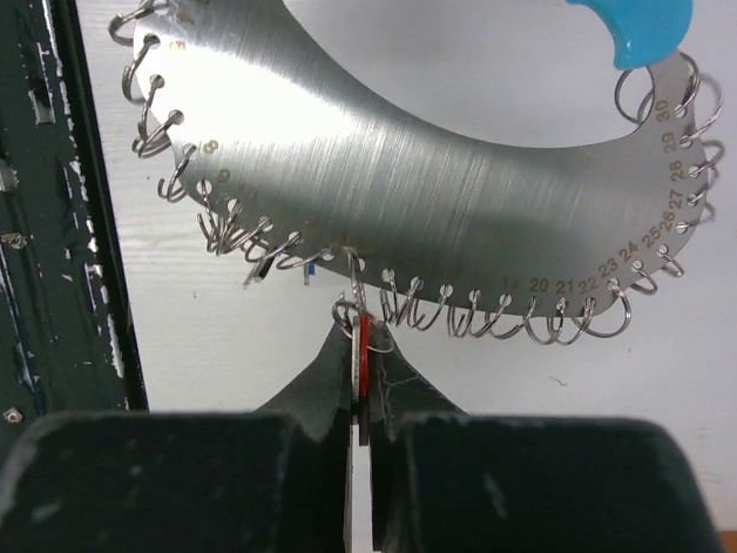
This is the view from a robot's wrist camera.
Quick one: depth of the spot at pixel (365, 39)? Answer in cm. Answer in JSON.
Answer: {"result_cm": 27.3}
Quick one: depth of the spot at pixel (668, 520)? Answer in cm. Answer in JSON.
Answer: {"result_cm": 3.0}
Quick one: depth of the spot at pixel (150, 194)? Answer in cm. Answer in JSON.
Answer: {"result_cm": 28.9}
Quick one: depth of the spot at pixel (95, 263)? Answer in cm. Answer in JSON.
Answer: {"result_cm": 29.8}
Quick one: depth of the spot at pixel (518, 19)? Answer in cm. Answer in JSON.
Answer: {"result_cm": 27.6}
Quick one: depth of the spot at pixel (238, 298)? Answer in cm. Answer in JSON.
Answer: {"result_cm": 31.3}
